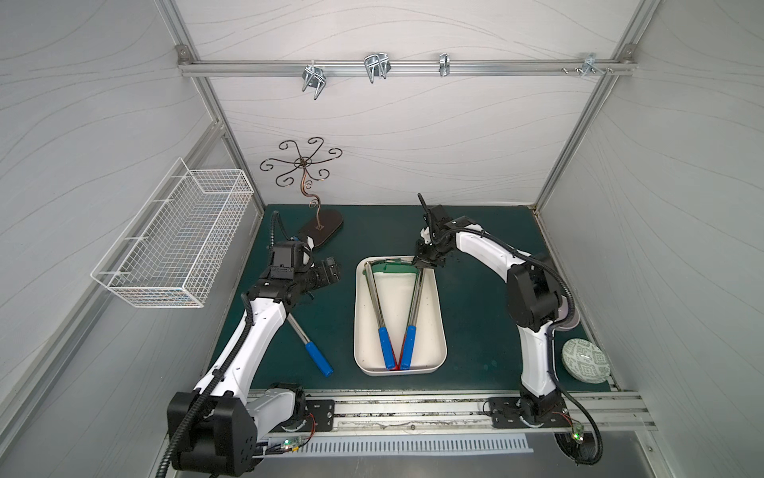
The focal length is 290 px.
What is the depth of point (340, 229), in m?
1.166
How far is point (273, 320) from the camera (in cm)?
52.5
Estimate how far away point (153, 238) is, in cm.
65.5
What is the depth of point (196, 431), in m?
0.419
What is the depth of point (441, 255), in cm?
83.0
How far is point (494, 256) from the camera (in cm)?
61.6
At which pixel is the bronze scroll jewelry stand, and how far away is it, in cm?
(312, 156), 94.8 cm
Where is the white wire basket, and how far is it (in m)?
(174, 252), 0.700 m
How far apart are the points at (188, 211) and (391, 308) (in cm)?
64.0
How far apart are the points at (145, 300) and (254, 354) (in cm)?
30.5
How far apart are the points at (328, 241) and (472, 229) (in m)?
0.605
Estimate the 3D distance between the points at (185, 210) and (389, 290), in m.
0.631
